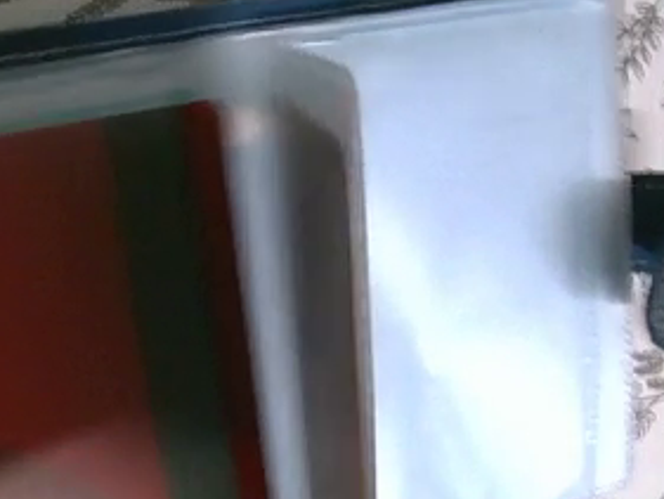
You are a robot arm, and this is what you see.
lens-to-surface at (547, 389) distance = 16 centimetres
range to the surface at (282, 95) = 13 centimetres
the surface at (24, 485) depth estimate = 12 centimetres
